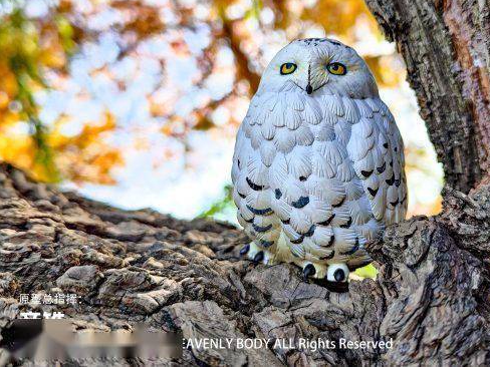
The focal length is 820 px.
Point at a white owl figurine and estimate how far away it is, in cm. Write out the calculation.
Position in the image: (317, 162)
Endpoints: (315, 277), (319, 38)
Size in the image = √((319 - 315)² + (277 - 38)²) = 239 px
Real size ≈ 10.2 cm
Distance from the camera = focal length · real size / size in the image = 820 · 10.2 / 239 = 35.0 cm
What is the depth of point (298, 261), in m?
0.356
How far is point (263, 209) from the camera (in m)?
0.349
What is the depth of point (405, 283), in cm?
30.8
